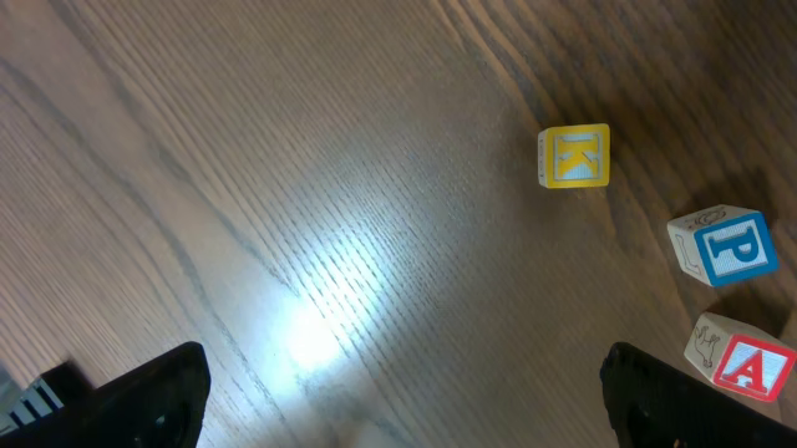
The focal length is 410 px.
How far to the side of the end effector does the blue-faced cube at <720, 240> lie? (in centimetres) right by 15.3 centimetres
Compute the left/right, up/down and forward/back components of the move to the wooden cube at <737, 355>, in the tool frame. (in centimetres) right by 16.6 centimetres / down by 7.2 centimetres / forward by 7.9 centimetres
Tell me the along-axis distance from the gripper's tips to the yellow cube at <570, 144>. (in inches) 4.9 inches
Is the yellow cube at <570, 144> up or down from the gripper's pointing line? up
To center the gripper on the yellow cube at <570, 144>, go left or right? right
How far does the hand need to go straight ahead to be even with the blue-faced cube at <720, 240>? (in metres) 0.098 metres
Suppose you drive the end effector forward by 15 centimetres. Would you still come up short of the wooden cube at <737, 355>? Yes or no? no
